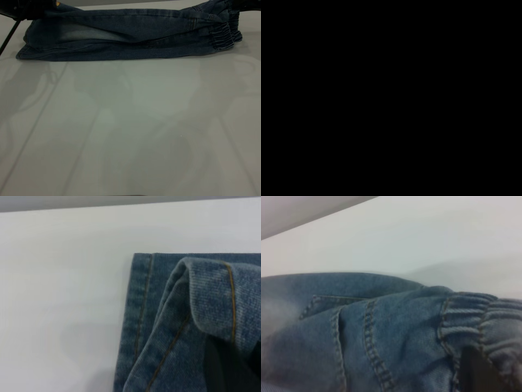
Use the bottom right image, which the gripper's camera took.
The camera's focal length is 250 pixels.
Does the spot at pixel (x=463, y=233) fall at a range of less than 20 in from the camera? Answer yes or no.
Yes
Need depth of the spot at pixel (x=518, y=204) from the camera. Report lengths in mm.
Around 237 mm
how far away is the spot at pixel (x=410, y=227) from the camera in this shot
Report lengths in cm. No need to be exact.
Around 30 cm
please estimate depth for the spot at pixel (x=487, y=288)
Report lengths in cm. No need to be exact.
Around 23 cm
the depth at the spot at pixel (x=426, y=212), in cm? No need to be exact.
Around 29 cm
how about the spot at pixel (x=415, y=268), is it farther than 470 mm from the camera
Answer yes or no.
No
